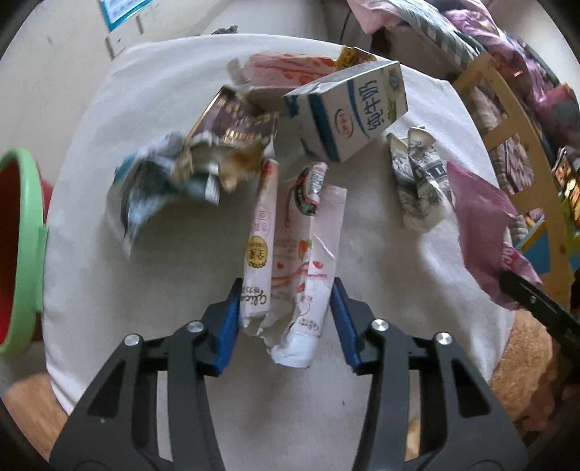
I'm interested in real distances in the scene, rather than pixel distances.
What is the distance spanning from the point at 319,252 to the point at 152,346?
0.085 metres

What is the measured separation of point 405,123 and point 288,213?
0.183m

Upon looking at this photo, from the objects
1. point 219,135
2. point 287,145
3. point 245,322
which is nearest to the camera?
point 245,322

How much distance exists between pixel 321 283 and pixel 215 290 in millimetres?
68

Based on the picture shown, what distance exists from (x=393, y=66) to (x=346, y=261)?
0.536 ft

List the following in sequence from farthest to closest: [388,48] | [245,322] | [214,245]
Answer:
1. [388,48]
2. [214,245]
3. [245,322]

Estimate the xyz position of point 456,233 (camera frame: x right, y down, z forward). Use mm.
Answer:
(161, 5, 170)

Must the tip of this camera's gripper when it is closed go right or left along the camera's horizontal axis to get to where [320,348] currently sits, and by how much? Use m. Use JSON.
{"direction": "right", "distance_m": 0.021}

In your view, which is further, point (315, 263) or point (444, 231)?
point (444, 231)

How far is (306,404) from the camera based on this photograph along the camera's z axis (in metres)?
0.117

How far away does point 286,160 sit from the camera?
0.160 metres

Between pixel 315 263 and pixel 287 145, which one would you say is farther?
pixel 287 145

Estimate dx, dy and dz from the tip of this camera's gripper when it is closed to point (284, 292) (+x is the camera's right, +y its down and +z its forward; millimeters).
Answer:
(-2, -5, -30)

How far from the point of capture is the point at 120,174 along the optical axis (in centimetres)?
9.8

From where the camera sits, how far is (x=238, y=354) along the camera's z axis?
0.121 metres

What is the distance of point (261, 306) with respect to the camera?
9.2cm

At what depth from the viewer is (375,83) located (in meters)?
0.129

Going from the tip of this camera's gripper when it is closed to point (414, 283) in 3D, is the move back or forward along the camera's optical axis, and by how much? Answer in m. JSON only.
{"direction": "forward", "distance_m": 0.020}

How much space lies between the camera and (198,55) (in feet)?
0.587

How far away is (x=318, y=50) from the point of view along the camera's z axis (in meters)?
0.207

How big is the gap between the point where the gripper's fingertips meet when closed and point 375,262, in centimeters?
6.6

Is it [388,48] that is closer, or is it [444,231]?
[444,231]

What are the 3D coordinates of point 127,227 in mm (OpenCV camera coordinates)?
(-88, 0, 99)

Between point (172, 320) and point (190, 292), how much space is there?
0.023 meters

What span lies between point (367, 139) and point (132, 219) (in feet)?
0.523

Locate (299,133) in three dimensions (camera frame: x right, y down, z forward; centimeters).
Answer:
(0.7, -6.5, 14.4)

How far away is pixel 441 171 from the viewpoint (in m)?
0.150
